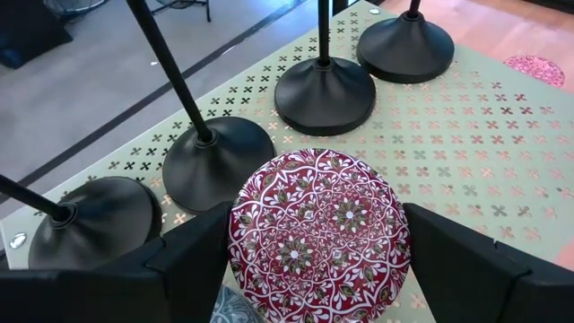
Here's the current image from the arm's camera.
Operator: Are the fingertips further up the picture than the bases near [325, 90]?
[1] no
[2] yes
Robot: [1] no
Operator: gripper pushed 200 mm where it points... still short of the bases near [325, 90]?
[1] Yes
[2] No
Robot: [2] No
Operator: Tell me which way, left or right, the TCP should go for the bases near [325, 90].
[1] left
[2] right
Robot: [2] right
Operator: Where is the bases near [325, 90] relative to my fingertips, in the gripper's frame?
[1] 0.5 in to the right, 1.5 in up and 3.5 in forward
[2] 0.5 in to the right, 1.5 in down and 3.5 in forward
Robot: [1] 0.5 in to the right, 1.5 in up and 3.5 in forward
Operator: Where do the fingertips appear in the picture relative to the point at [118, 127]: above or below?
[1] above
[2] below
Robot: [2] below
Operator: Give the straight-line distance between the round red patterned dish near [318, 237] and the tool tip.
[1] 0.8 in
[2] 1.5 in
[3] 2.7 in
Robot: [1] 0.8 in
